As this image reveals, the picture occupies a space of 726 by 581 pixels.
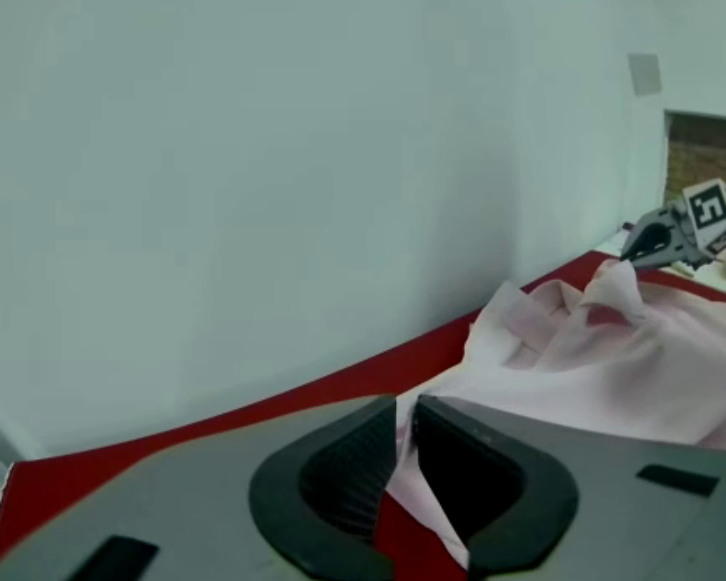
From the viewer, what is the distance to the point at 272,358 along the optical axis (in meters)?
0.26

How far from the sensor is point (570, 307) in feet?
0.99

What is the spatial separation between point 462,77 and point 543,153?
0.794 feet

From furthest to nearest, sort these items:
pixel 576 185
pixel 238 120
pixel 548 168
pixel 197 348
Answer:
pixel 576 185 > pixel 548 168 > pixel 197 348 > pixel 238 120

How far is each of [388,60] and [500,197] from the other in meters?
0.25

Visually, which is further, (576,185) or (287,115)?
(576,185)

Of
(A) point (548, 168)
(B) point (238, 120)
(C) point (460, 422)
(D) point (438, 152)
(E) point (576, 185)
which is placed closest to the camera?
(C) point (460, 422)

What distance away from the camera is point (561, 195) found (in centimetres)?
41.9

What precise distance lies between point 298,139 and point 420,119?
0.14 m

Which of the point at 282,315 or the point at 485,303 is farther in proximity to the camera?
the point at 485,303

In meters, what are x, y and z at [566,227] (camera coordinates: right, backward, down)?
(0.478, -0.463, -0.148)

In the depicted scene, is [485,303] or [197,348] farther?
[485,303]

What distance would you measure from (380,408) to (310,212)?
184 mm

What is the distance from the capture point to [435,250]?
304mm

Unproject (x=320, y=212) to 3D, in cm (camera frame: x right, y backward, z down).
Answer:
(-4.1, -22.9, -7.2)

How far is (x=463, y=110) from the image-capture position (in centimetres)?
25.4

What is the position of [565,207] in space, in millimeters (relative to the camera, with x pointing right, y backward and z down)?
(454, -438, -189)

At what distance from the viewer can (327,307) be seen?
0.866 feet

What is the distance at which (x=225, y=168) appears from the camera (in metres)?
0.18

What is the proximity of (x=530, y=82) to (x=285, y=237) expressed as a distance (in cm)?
46.1

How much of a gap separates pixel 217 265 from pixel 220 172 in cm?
7.6

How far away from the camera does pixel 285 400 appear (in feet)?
0.81

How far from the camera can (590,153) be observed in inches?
17.34
